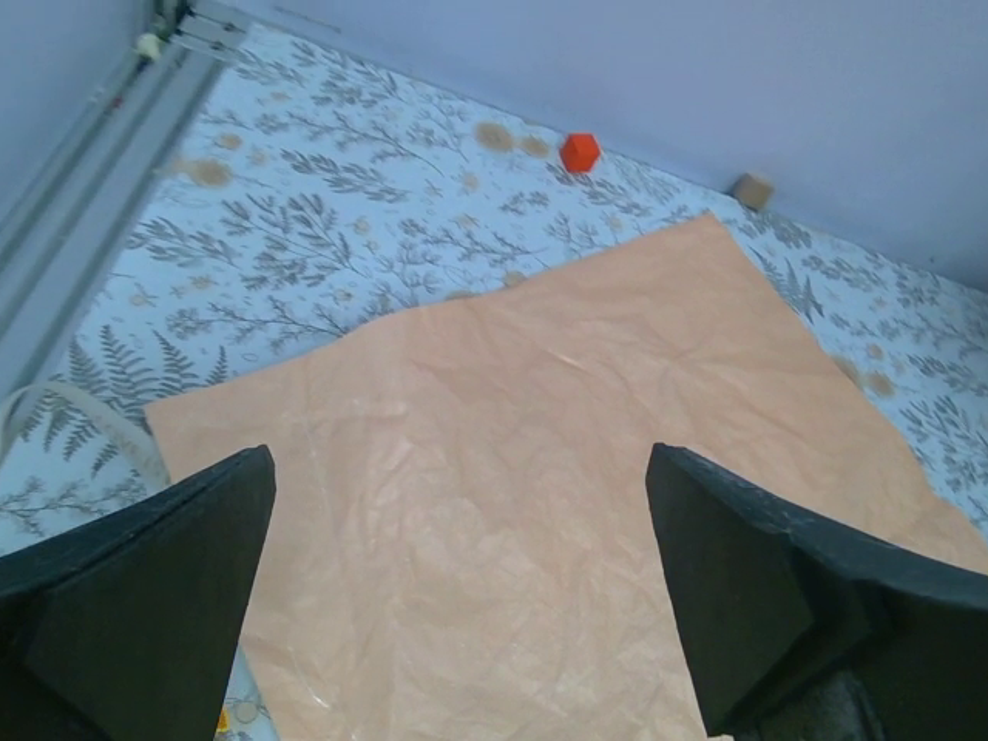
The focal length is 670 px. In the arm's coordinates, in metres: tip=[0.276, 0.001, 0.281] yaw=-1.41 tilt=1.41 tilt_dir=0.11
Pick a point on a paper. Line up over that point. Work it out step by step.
Paper: pixel (460, 616)
Where the gripper would land: (331, 637)
Offset right in the picture ≈ 0.074 m
Offset up in the picture ≈ 0.015 m
Picture right, in the arm's axes = (cos(yaw), sin(yaw)) = (cos(-1.41), sin(-1.41)) = (0.160, -0.987)
Picture up, in the arm's axes = (-sin(yaw), cos(yaw)) = (0.987, 0.160)
Move = offset right · picture right + offset up · picture up = 0.074 · (0.160, -0.987) + 0.015 · (0.987, 0.160) = (0.027, -0.071) m
Target = tip + move = (0.276, 0.001) + (0.027, -0.071) = (0.303, -0.070) m
Length of the move = √(0.027² + (-0.071)²) = 0.076 m
Lined up to begin with (within 0.02 m)? 0.076 ≥ 0.02, so no
